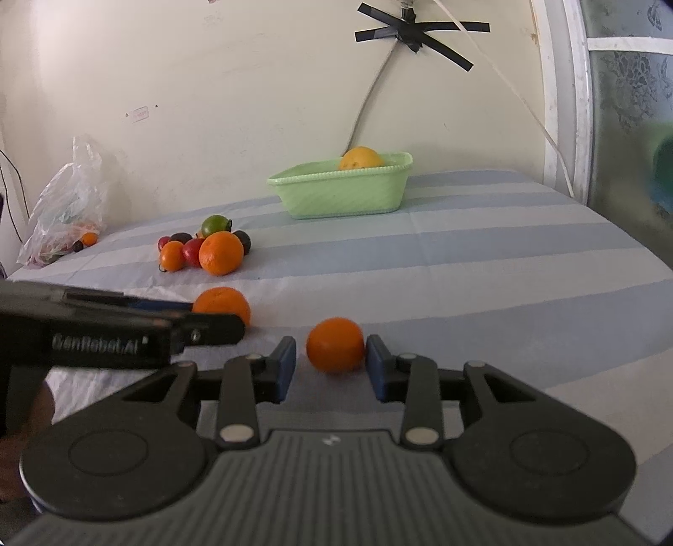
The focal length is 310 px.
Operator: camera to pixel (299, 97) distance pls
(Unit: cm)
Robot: approximately 45.9 cm
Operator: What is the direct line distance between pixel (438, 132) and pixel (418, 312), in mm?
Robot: approximately 404 mm
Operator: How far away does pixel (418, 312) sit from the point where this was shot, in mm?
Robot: approximately 187 mm
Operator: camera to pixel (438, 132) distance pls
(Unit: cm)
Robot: approximately 47.0 cm
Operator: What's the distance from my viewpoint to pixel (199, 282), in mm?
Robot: approximately 270 mm
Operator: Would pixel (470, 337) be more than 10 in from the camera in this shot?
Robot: no
